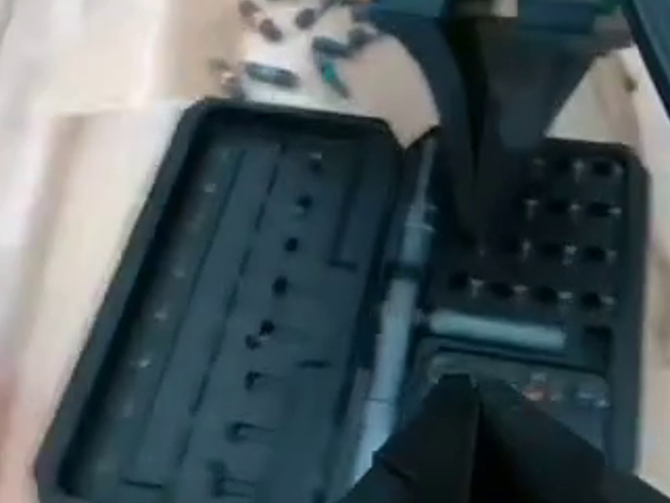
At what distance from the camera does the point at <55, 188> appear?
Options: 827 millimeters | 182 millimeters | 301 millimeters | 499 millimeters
301 millimeters

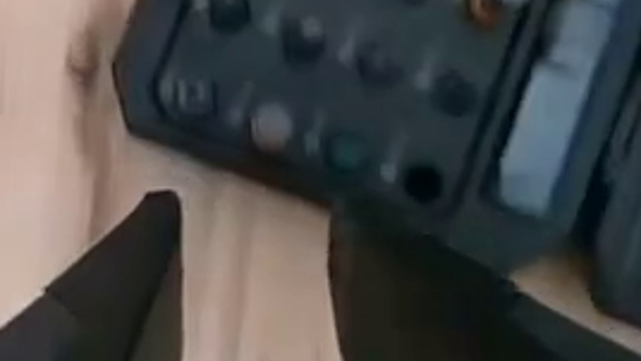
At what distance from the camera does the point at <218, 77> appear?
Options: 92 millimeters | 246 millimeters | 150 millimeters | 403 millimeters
150 millimeters

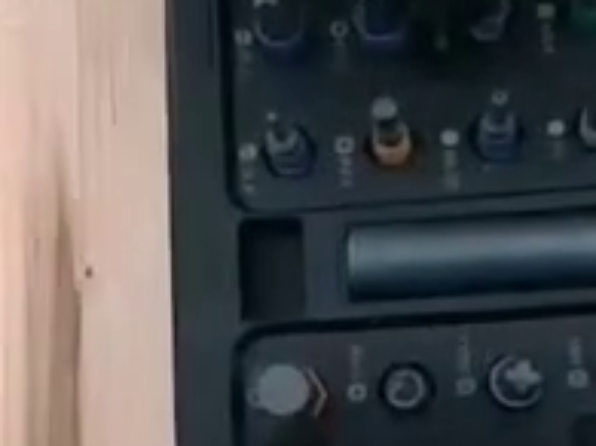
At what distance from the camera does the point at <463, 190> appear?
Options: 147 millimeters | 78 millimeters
147 millimeters

